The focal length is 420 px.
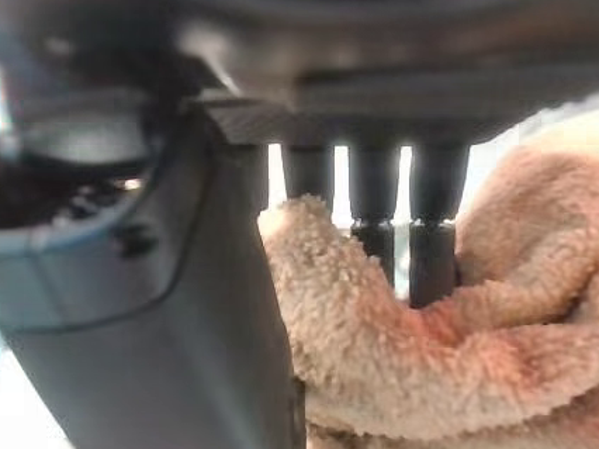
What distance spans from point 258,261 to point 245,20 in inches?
1.32

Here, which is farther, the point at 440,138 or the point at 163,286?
the point at 440,138

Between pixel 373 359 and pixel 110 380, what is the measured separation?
0.041 metres

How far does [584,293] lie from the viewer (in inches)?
2.89

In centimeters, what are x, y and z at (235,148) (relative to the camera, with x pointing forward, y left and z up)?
(8.2, 1.2, 1.4)

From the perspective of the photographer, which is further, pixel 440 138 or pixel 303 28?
pixel 440 138

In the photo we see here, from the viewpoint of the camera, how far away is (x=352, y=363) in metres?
0.072

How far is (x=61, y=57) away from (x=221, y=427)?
5.3 centimetres

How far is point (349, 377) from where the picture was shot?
7.3 cm

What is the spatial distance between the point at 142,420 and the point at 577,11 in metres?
0.077

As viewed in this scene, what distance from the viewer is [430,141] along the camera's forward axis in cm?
7.7

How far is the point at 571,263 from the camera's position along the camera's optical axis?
7.3 centimetres

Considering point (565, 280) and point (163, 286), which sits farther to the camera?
point (565, 280)

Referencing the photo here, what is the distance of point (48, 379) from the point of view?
0.057 metres

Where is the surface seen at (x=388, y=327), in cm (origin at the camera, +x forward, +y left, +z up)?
(7.3, -1.6, -1.8)

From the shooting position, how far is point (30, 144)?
0.057m

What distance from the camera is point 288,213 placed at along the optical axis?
3.42 inches

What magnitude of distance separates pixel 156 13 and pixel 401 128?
0.043 meters

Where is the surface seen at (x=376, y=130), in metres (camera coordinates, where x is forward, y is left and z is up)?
(0.075, -0.014, 0.017)

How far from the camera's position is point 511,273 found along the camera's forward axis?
0.079 meters
